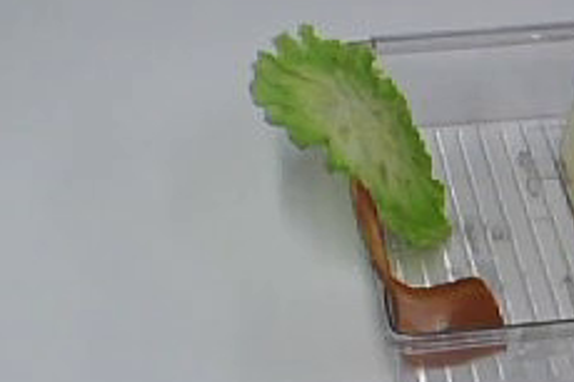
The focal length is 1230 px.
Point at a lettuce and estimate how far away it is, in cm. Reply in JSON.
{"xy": [318, 86], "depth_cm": 53.7}
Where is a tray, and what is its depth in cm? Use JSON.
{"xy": [487, 91], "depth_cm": 60.8}
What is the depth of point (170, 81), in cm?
63.4
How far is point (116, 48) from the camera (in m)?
0.652
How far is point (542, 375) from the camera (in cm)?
49.5
